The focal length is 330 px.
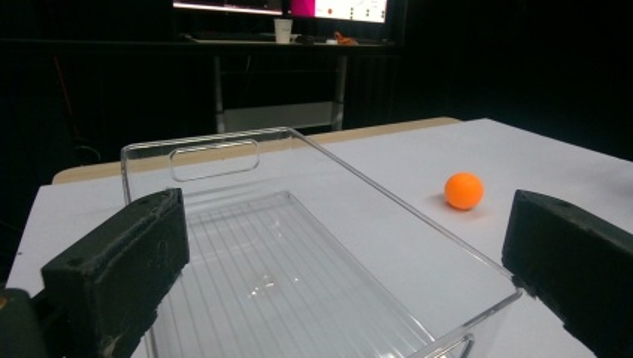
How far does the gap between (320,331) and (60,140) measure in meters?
1.14

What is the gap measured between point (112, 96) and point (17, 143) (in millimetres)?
442

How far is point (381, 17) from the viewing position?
1.54 metres

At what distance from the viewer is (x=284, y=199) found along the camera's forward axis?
37.0 cm

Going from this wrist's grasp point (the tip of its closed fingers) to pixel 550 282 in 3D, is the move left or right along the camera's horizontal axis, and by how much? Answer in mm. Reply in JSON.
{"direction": "right", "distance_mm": 44}

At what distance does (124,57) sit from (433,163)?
4.210ft

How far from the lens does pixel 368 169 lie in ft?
1.50

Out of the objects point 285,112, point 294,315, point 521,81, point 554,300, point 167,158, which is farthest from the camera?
point 285,112

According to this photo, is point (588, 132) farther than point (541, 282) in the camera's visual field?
Yes

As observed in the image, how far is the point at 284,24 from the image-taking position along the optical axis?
1323 millimetres

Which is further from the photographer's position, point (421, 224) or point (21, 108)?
point (21, 108)

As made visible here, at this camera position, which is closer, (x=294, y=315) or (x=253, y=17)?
(x=294, y=315)

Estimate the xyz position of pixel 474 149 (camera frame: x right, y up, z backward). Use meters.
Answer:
(0.267, 0.050, -0.547)

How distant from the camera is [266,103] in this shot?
1948 mm

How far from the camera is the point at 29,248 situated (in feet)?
0.93

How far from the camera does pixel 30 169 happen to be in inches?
37.93

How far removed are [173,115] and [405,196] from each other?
125.6 centimetres

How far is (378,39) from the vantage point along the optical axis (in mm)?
1586

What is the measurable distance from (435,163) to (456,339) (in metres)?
0.39

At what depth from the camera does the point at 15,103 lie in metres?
0.91

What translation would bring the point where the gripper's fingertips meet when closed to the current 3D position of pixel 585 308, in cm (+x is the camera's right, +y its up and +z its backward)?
(4.5, -1.9, 4.8)

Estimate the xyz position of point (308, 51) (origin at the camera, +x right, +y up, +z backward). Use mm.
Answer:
(-32, 496, -1256)

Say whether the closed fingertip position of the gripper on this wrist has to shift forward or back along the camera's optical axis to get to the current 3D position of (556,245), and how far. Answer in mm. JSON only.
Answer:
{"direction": "back", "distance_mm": 42}

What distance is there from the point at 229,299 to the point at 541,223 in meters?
0.21

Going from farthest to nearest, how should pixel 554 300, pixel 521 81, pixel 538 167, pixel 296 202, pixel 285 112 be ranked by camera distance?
pixel 285 112 → pixel 521 81 → pixel 538 167 → pixel 296 202 → pixel 554 300

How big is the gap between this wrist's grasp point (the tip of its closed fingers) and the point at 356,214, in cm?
15.7

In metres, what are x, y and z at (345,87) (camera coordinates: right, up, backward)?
(0.192, 0.611, -2.151)
